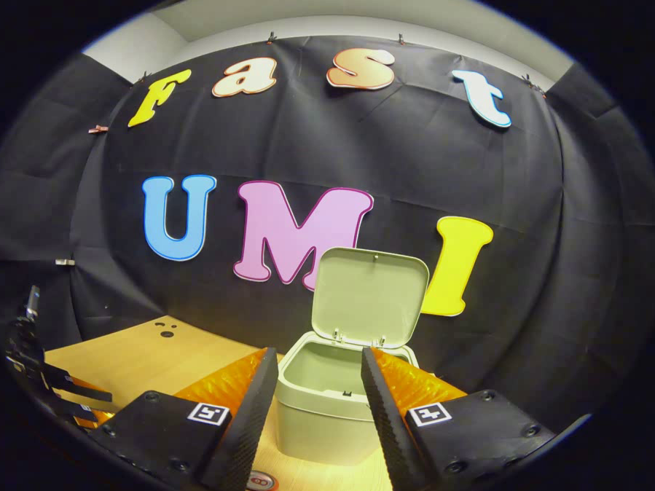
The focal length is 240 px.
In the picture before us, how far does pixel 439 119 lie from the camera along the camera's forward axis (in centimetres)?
47.8

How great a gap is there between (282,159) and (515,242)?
0.65 metres

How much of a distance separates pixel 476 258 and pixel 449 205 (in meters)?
0.17

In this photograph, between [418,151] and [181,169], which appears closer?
[418,151]

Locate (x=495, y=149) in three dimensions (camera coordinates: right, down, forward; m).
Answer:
(0.454, -0.296, 0.457)

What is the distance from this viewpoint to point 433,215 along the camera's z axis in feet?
1.65

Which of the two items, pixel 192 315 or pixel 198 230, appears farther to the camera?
pixel 192 315

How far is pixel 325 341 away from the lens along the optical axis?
396mm

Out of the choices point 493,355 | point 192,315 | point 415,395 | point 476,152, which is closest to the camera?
point 415,395

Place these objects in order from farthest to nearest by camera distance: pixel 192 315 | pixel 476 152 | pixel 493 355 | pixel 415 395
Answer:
pixel 192 315
pixel 493 355
pixel 476 152
pixel 415 395

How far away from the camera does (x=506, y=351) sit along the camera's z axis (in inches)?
20.15

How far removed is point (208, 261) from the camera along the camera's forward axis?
0.62 meters

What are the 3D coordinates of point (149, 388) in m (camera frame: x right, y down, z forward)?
(-0.446, 0.406, 0.344)

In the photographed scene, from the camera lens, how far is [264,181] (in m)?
0.55

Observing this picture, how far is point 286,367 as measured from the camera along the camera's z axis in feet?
0.91

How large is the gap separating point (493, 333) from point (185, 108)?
1243mm

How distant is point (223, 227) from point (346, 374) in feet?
1.67

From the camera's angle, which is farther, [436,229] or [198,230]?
[198,230]

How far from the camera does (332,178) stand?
53.1cm

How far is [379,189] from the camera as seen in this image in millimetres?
517

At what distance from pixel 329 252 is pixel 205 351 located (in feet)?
1.94

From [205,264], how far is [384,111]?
692 millimetres

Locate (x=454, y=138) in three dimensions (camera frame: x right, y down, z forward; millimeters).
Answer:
(323, -310, 475)
